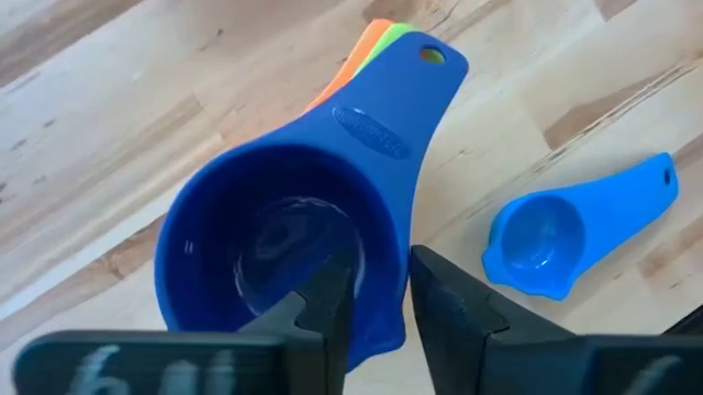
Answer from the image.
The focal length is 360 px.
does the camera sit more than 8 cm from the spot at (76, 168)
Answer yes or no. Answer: Yes.
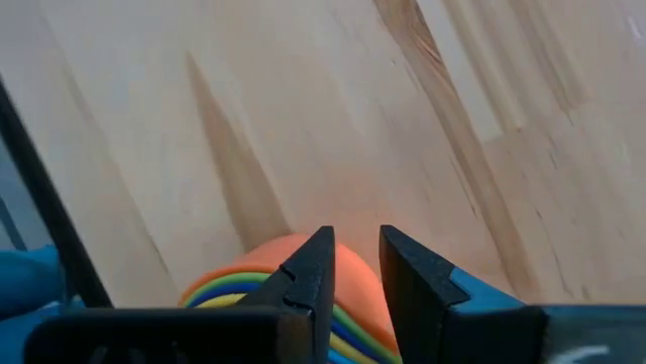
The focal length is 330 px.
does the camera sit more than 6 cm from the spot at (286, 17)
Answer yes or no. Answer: Yes.
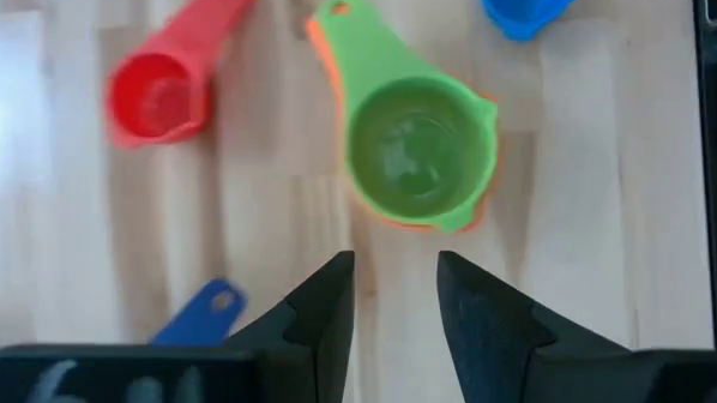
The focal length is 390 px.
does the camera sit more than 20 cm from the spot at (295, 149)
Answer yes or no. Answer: Yes.
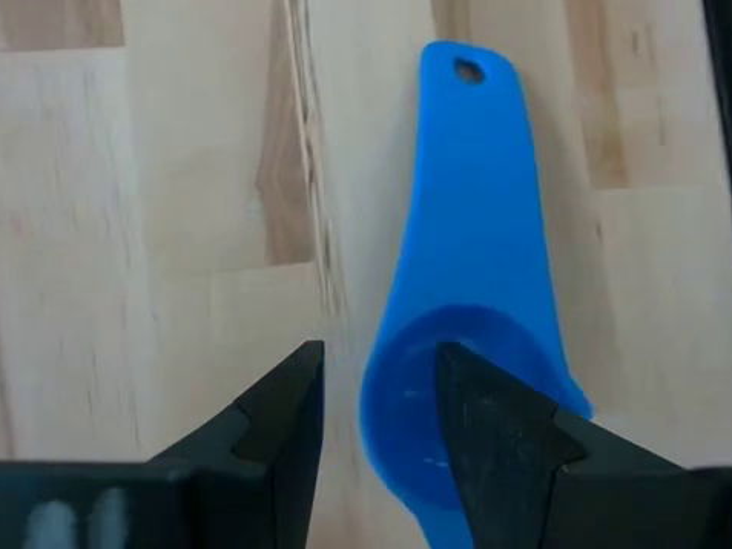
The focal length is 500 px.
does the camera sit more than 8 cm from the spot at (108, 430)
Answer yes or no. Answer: Yes.
